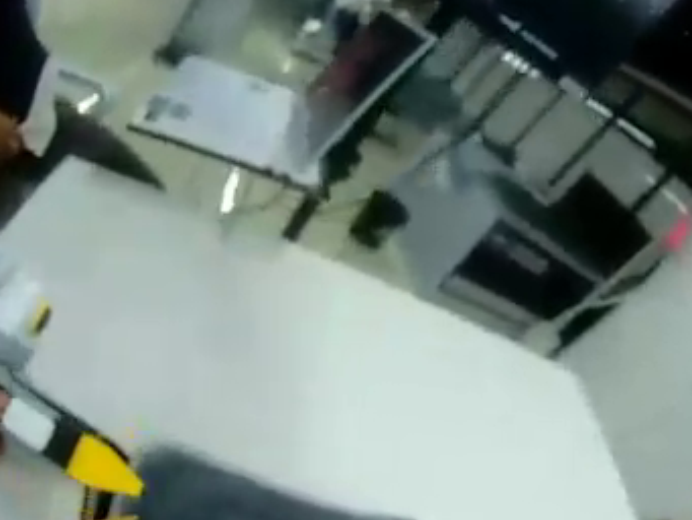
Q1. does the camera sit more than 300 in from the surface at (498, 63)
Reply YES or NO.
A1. NO

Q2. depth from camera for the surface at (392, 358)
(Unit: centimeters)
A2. 60.8 cm

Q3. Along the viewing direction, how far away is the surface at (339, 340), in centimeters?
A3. 57.5 cm

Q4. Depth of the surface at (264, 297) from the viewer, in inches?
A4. 22.0 in

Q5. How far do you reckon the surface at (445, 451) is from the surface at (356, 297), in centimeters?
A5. 27.3 cm

